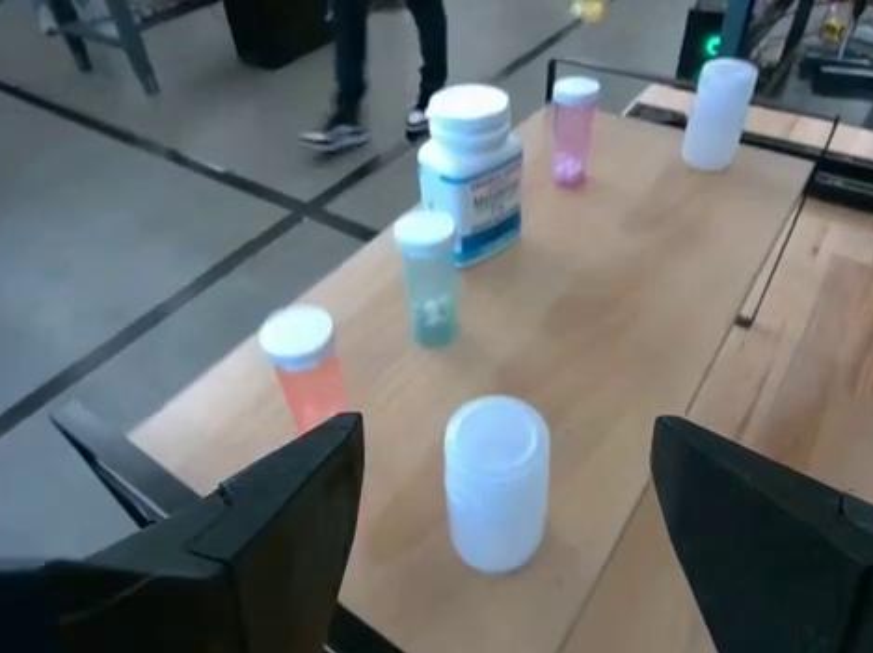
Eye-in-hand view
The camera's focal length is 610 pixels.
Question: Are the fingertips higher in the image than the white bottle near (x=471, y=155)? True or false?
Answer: False

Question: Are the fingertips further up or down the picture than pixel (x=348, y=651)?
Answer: Up

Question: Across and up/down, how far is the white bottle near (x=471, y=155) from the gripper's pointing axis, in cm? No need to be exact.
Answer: Left 1 cm; up 4 cm

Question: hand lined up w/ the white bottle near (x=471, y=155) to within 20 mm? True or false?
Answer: False

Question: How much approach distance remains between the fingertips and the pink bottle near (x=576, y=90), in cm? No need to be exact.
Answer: 28 cm

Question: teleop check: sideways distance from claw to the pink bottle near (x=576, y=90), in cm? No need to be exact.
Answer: Right 5 cm

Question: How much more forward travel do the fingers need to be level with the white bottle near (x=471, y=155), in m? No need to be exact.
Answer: 0.21 m

